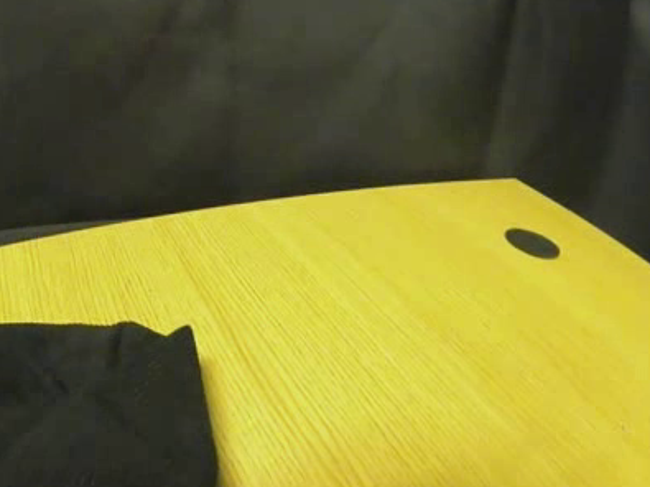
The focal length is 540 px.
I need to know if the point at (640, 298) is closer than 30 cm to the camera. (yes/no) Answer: No
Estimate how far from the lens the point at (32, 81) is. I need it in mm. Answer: 390 mm
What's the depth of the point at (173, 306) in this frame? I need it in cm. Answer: 30.3 cm
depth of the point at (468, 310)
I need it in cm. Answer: 35.6 cm
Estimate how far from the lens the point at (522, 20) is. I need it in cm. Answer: 56.7 cm
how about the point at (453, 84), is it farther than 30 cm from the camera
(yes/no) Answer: Yes
